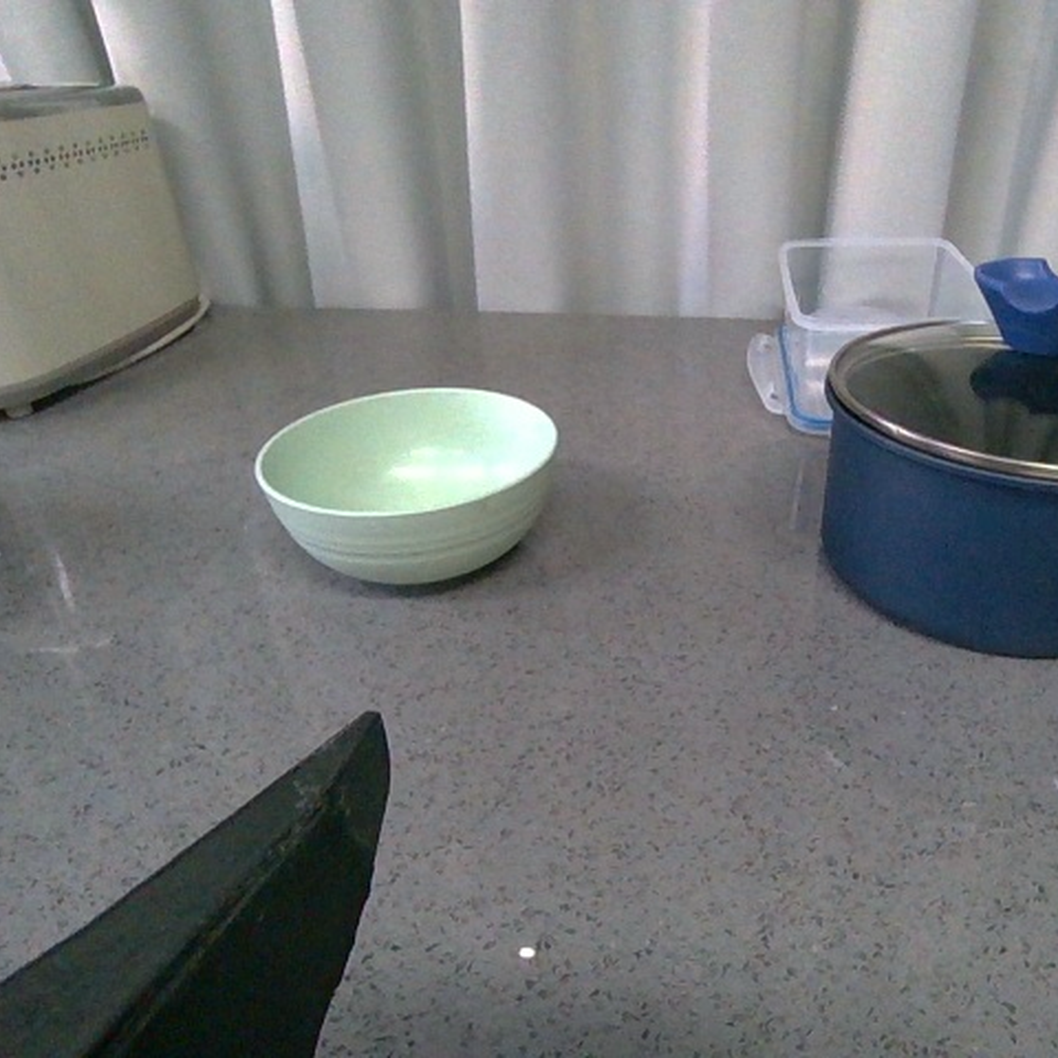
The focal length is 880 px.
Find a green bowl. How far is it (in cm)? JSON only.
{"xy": [406, 486], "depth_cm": 45.2}
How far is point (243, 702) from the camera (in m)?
0.336
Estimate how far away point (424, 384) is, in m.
0.627
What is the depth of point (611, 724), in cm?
32.6
